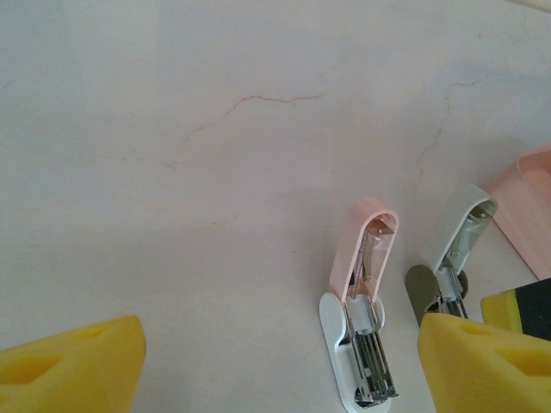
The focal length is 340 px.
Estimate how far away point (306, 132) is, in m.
0.267
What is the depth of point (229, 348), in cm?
17.4
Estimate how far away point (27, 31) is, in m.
0.236
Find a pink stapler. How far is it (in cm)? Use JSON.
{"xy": [350, 309], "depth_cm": 18.1}
